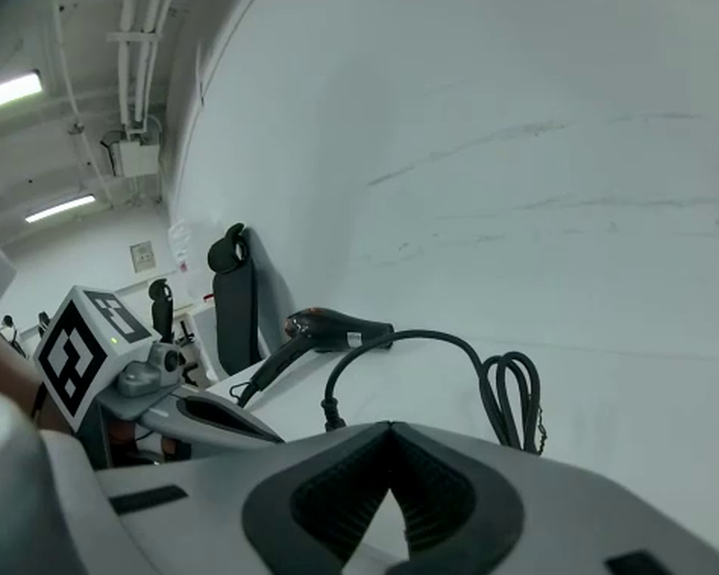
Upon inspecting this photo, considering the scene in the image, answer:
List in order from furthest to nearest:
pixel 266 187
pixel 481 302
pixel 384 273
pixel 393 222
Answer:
pixel 266 187 → pixel 384 273 → pixel 393 222 → pixel 481 302

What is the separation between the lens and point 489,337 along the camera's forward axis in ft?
1.087

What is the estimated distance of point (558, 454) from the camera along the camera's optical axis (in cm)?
11.5

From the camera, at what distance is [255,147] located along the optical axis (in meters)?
0.747

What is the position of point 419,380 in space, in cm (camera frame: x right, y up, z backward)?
(7.9, -12.5, -28.6)

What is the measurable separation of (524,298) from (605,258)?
12.6cm

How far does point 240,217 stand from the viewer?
3.213 ft

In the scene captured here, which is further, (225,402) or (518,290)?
(518,290)

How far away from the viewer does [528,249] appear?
264mm

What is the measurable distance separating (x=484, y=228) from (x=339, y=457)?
33.8 cm

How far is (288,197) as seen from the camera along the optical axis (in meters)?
0.654

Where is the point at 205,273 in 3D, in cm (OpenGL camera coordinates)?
(-84.1, 8.8, -117.4)

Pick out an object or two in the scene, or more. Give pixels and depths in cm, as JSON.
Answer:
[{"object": "dryer", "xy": [339, 333], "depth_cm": 40.9}, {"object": "plug", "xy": [332, 416], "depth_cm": 16.4}]

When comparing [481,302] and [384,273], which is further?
[384,273]

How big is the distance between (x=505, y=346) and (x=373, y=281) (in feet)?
0.957

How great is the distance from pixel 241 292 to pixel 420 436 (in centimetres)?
88.3

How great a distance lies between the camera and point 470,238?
0.323 m

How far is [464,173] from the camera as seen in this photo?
0.306 meters
